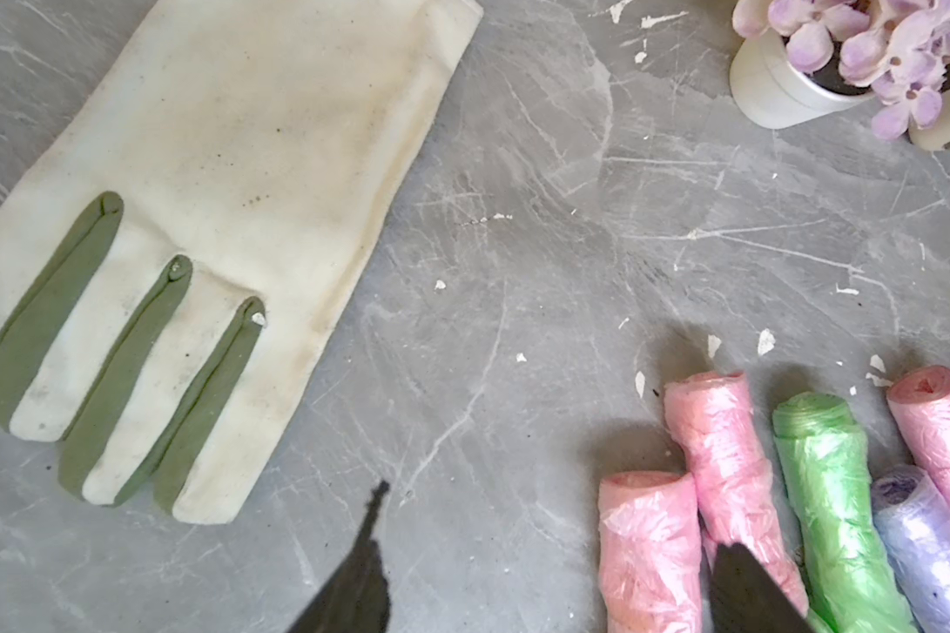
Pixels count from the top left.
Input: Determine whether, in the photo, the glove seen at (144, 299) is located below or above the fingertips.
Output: above
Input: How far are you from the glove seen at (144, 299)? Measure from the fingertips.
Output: 0.219 metres
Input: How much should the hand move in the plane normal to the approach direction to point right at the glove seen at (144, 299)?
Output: 0.162 metres left and 0.038 metres down
